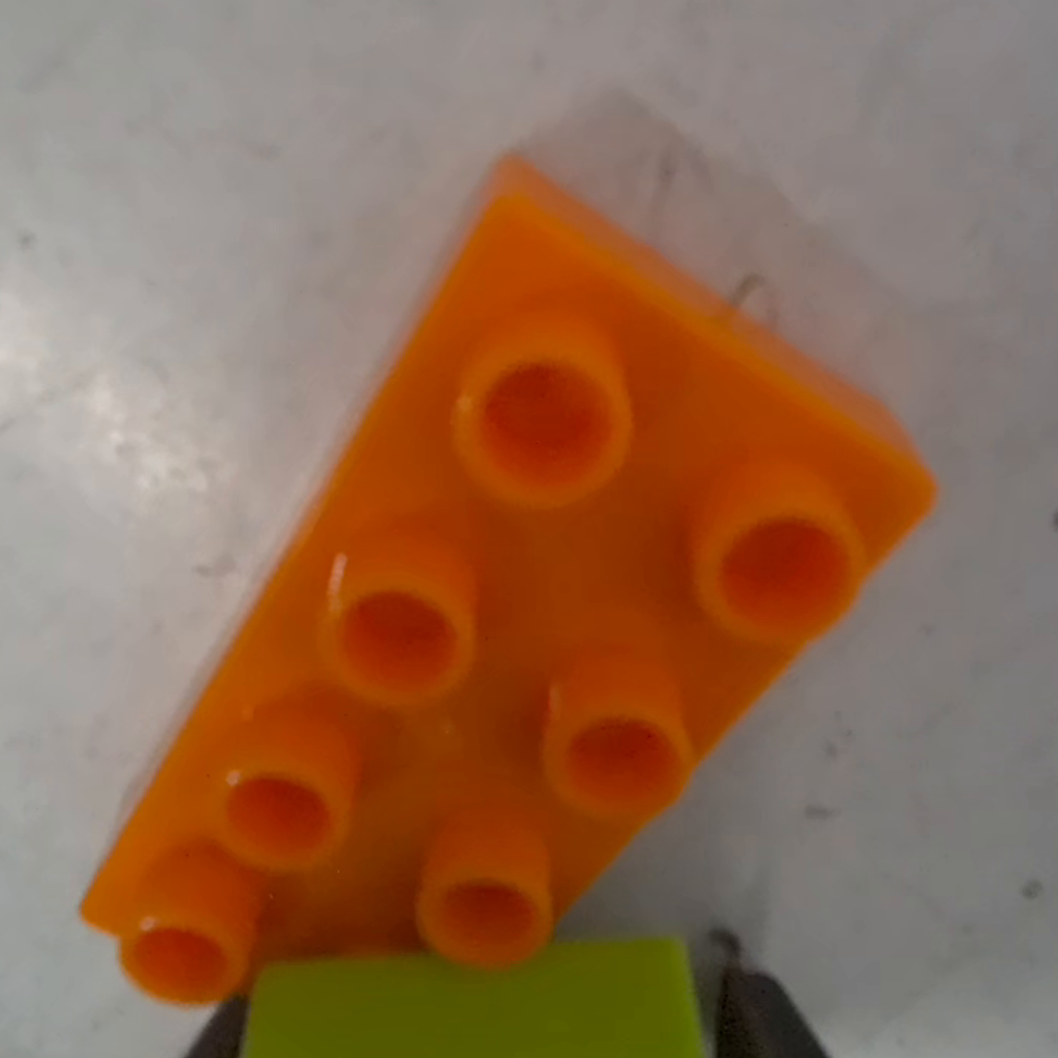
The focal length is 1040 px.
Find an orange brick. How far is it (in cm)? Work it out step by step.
Position in the image: (611, 506)
Endpoints: (289, 546), (668, 803)
Apparent size = √((668 − 289)² + (803 − 546)²) = 458 px
Actual size ≈ 2.9 cm
Depth = focal length × actual size ÷ apparent size = 1040 × 2.9 ÷ 458 = 6.6 cm
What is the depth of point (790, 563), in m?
0.064
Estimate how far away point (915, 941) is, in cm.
9.3
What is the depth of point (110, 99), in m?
0.064
